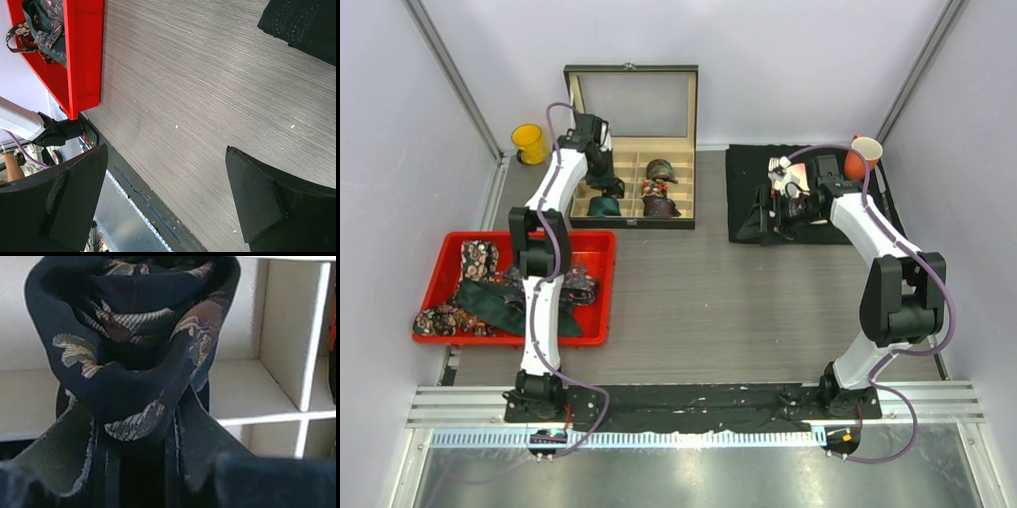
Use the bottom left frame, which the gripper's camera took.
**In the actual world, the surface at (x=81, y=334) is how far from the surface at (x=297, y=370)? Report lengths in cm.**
Around 9.5 cm.

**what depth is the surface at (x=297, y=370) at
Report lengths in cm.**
The surface at (x=297, y=370) sits about 17.8 cm away.

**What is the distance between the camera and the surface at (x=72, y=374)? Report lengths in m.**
Approximately 0.102 m.

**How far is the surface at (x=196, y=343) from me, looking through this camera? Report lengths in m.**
It's roughly 0.116 m from the lens.

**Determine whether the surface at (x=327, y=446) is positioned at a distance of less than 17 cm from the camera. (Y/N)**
N

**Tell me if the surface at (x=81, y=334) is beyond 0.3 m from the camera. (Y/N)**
N

